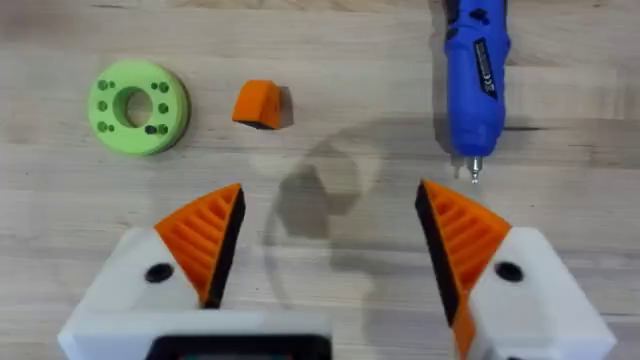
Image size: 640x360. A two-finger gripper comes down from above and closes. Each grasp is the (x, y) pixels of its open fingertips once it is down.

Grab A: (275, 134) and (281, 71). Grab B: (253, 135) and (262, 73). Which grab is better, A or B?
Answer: B

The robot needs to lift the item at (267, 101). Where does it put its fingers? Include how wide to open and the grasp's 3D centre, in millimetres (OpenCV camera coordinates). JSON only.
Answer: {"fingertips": [[230, 100], [283, 102]], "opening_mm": 43, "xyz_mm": [-54, -58, 294]}

